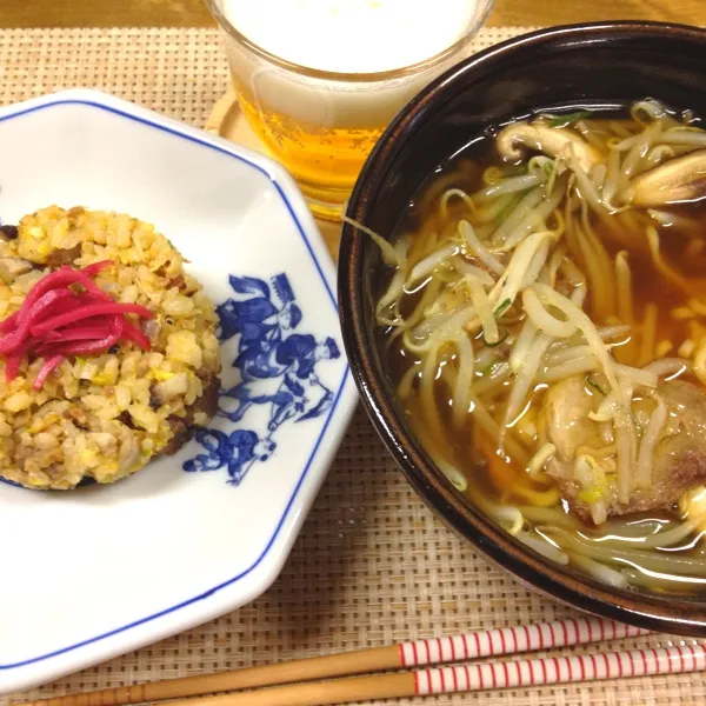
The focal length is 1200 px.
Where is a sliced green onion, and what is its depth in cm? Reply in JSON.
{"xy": [570, 118], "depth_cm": 41.2}
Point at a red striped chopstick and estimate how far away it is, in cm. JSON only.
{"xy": [560, 671], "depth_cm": 38.7}
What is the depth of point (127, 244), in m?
0.42
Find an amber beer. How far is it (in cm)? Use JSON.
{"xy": [312, 148], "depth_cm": 43.5}
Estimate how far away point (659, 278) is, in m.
0.40
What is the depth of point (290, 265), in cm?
42.9
